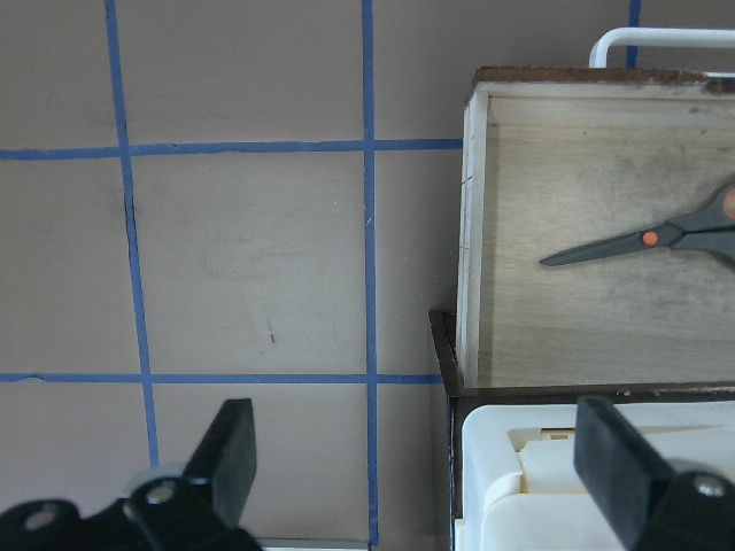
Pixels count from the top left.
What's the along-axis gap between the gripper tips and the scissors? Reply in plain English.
The along-axis distance from the fingertips to the scissors works out to 9.7 inches.

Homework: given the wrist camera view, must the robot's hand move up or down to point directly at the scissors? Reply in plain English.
For the jaws to point directly at the scissors, the camera frame direction is up.

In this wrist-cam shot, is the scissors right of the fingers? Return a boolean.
true

